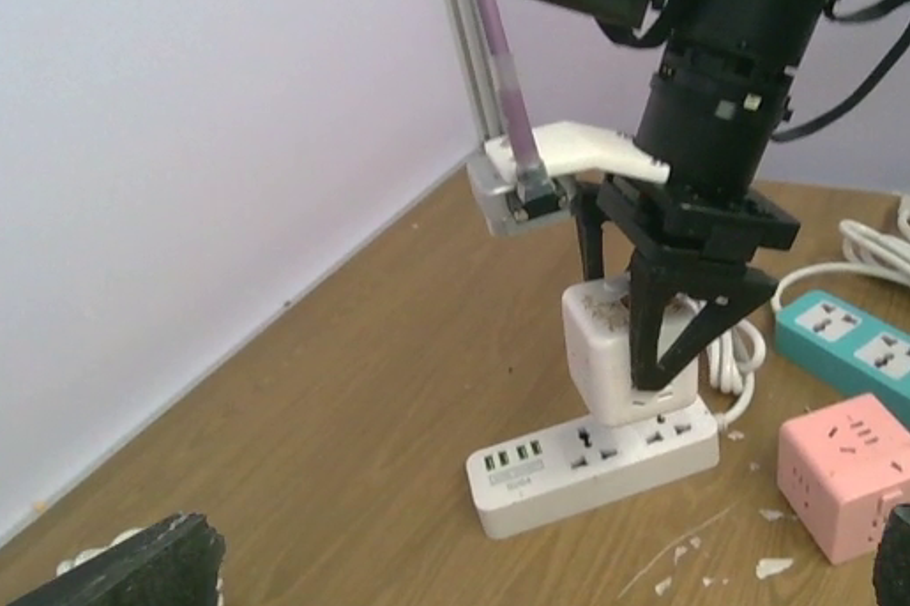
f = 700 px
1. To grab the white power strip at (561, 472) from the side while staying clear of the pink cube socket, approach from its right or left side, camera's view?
left
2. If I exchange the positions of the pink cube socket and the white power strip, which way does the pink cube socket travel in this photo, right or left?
left
